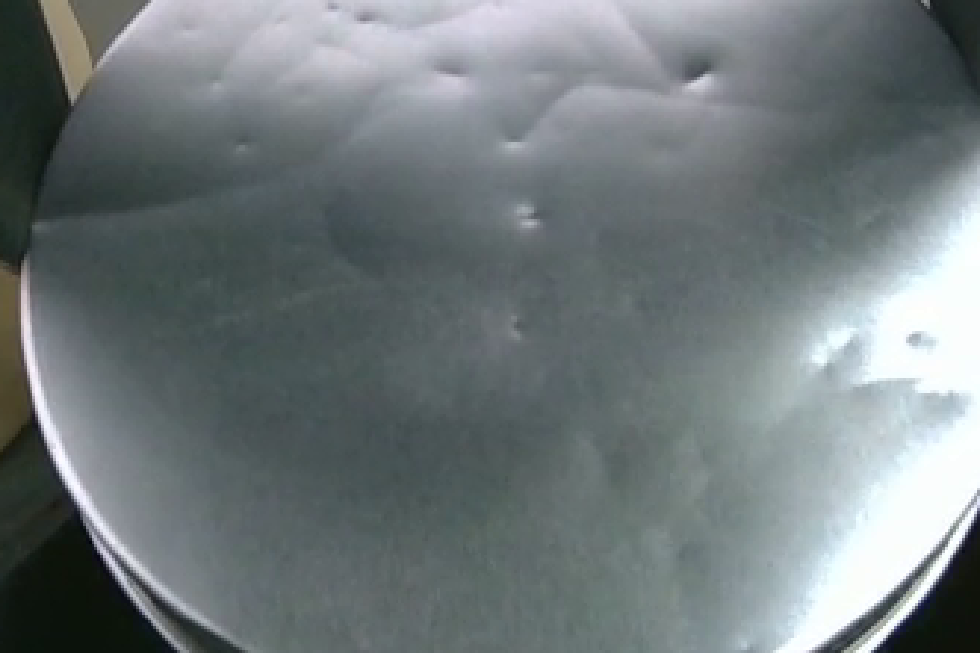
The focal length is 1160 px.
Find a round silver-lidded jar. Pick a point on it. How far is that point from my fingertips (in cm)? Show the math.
Where the fingertips would meet: at (539, 410), depth ≈ 14.9 cm
Round silver-lidded jar: at (532, 258), depth ≈ 8.6 cm
Ahead = object depth − fingertip depth = 8.6 − 14.9 = -6.3 cm
Right of the fingertips ≈ -0.1 cm
Down from the fingertips ≈ -1.9 cm
Total distance = √(ahead² + right² + down²) = √((-6.3)² + (-0.1)² + (-1.9)²) = 6.6 cm
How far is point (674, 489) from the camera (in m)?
0.078
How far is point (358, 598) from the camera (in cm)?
7.5
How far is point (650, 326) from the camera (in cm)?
8.3
